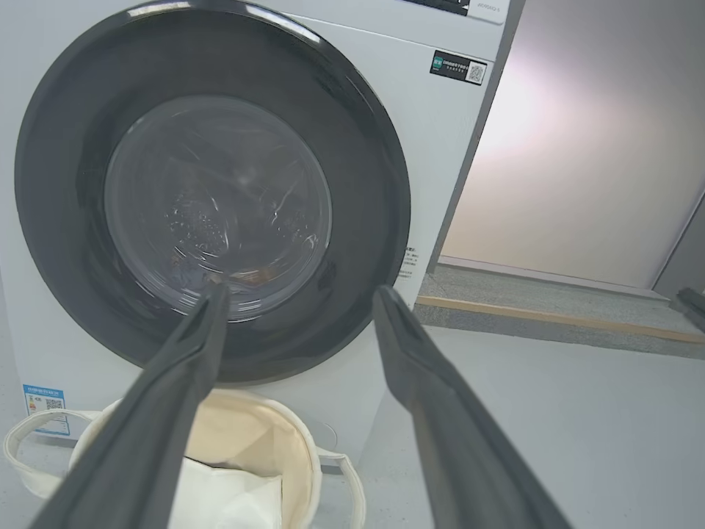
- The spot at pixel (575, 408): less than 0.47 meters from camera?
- No.
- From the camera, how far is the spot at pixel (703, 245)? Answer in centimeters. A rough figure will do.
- 170 centimeters.
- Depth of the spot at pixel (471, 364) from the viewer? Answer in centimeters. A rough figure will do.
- 123 centimeters.
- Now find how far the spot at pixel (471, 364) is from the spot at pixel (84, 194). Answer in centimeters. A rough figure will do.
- 117 centimeters.
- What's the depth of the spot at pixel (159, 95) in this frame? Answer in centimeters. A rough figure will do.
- 39 centimeters.
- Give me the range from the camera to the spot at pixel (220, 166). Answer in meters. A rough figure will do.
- 0.46 meters.
